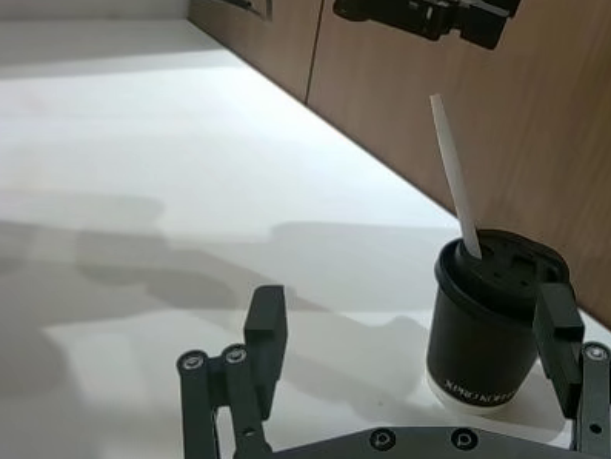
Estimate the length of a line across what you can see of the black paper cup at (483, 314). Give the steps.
Physical span ≈ 12.1 cm
Edges: (448, 403), (516, 235)
Span in pixels = sqrt((516 - 448)^2 + (403 - 235)^2) = 181 px
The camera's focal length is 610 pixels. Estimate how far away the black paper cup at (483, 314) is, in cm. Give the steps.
Distance = focal length * physical span / span in pixels = 610 * 12.1 / 181 = 40.8 cm
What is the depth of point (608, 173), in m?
0.494
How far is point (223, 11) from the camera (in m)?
0.942
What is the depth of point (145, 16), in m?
0.996
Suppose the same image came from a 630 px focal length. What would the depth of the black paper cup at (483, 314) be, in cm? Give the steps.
Distance = focal length * physical span / span in pixels = 630 * 12.1 / 181 = 42.1 cm
